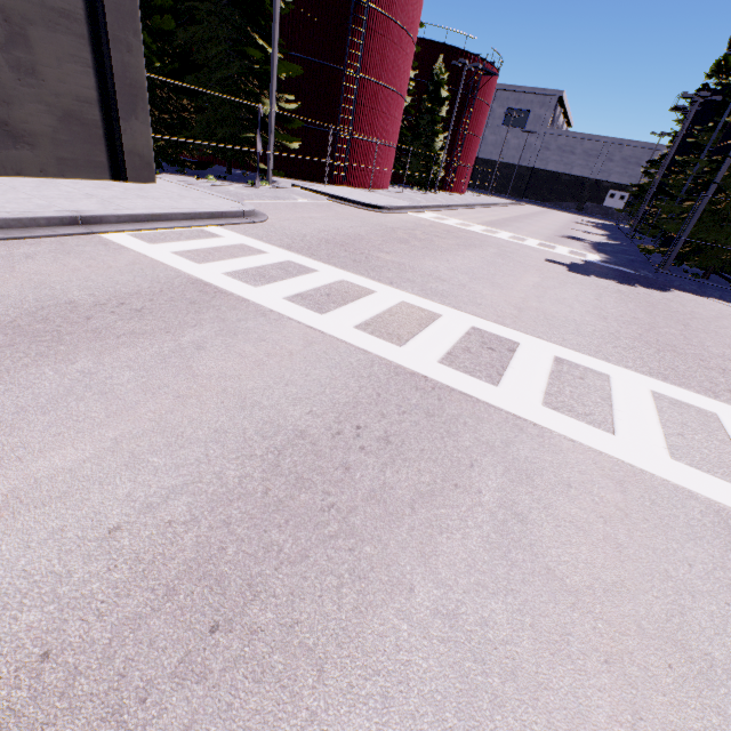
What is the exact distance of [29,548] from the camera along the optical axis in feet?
6.94

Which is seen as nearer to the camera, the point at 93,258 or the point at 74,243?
the point at 93,258

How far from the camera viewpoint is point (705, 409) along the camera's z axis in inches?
207

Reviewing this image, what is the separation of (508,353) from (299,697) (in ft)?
16.7

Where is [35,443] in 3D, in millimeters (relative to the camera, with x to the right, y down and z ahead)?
(-2476, 588, 2746)

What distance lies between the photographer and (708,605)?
8.43 feet

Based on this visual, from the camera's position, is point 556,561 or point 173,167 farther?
point 173,167

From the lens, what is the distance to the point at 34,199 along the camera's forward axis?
25.1ft

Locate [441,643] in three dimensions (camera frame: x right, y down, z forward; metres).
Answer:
(0.43, 1.58, 2.07)

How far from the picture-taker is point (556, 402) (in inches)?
184

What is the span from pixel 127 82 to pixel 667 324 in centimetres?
1561

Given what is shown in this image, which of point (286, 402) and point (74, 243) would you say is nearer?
point (286, 402)

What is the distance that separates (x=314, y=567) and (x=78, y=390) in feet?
8.91

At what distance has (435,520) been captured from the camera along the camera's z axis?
110 inches

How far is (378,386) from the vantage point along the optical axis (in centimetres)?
426

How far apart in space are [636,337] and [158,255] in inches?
381

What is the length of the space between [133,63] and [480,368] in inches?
495

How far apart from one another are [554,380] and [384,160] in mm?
26270

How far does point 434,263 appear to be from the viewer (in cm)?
1027

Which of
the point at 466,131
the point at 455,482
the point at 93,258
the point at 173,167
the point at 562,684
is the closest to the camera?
the point at 562,684

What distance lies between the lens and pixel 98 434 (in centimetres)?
293

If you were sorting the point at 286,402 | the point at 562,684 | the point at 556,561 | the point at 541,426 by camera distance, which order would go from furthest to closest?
1. the point at 541,426
2. the point at 286,402
3. the point at 556,561
4. the point at 562,684

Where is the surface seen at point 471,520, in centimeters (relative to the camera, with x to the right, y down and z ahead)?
(82, 120, 285)
